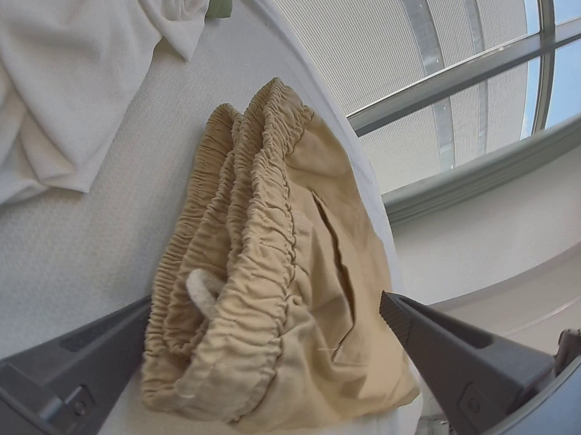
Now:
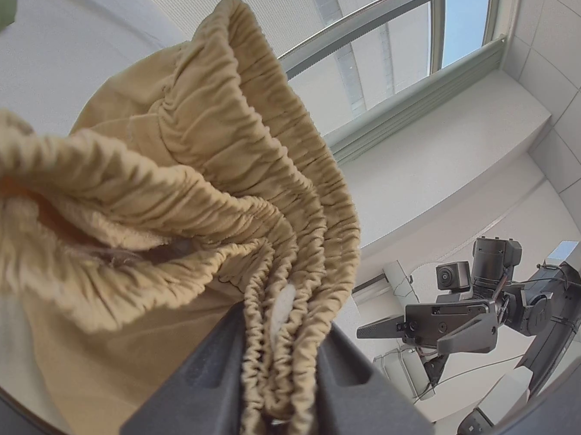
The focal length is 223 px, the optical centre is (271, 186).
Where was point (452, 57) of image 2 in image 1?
[556, 118]
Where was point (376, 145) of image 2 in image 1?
[468, 199]
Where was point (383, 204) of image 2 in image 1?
[464, 264]
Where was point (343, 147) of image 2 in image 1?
[435, 196]
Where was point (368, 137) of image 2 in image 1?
[462, 190]
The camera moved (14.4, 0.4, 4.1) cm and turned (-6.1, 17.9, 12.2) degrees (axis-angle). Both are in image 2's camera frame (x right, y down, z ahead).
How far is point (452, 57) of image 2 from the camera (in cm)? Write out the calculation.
Match in image 1: (556, 118)
Lens distortion: too large to triangulate
Depth ≈ 155.3 cm
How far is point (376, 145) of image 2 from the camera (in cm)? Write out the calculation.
Match in image 1: (468, 199)
Lens distortion: too large to triangulate
Depth ≈ 195.8 cm
